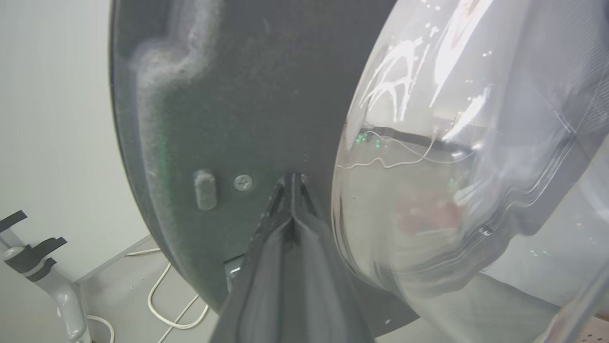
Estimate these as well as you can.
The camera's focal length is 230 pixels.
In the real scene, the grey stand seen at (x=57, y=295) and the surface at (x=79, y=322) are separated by 9.6 cm, point to point.
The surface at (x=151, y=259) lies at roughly 75.0 cm from the camera.
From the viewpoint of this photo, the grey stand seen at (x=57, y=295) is 54.1 cm away.
